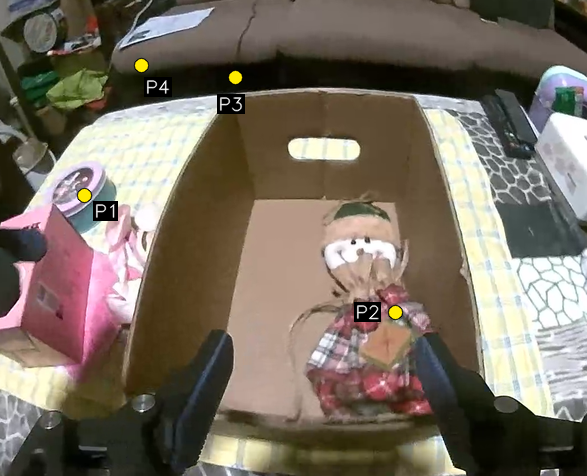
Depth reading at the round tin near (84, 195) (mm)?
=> Around 405 mm.
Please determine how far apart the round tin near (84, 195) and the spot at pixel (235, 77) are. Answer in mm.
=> About 767 mm, straight-line.
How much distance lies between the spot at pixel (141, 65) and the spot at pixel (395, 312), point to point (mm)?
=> That's roughly 1122 mm.
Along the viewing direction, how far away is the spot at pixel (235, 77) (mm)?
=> The spot at pixel (235, 77) sits about 1013 mm away.
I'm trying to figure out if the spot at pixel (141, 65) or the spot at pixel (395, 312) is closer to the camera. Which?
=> The spot at pixel (395, 312) is closer.
